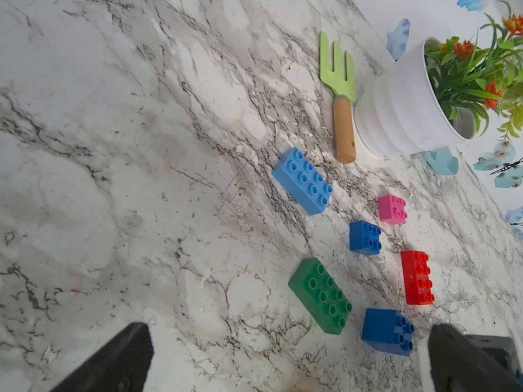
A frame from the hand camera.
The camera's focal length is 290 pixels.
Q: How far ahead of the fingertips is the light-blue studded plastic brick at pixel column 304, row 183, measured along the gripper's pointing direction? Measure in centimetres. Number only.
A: 19.2
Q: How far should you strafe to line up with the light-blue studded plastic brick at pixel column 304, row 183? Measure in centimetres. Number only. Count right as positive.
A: 1.8
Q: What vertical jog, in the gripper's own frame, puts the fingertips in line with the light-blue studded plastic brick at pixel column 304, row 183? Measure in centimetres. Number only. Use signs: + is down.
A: 5.3
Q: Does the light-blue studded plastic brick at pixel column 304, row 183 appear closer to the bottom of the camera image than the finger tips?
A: no
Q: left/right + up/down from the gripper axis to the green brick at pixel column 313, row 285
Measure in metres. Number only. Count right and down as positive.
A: [0.024, 0.117]
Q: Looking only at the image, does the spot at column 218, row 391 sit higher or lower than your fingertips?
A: lower
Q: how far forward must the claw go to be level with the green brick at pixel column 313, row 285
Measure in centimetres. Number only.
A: 12.9
